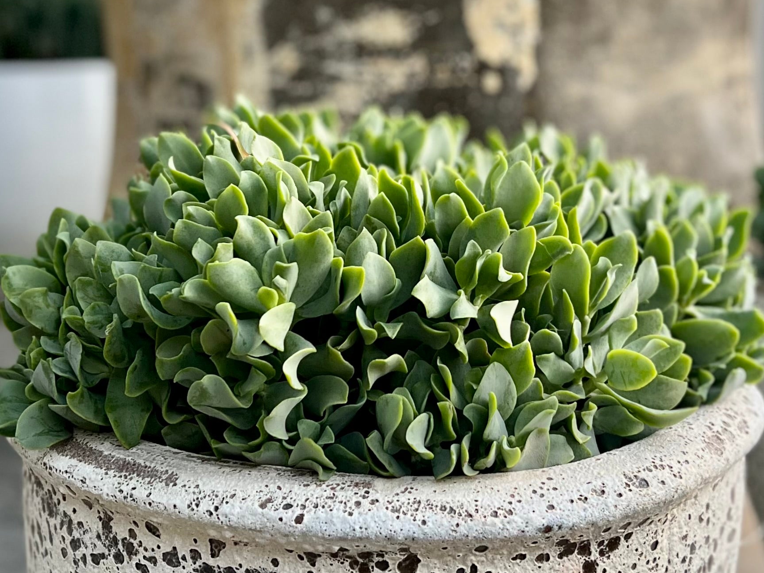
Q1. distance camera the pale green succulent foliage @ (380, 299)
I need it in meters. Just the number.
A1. 1.048

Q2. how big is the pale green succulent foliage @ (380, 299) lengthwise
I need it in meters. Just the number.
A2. 0.383

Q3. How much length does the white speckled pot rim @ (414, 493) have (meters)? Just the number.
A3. 0.358

